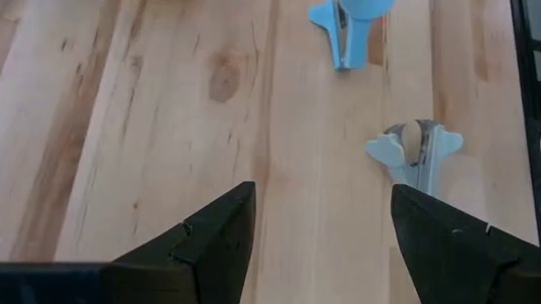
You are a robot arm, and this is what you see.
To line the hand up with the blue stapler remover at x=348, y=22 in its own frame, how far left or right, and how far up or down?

2.3 centimetres right / 5.8 centimetres up

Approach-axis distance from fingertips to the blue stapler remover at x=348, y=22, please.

12.0 centimetres

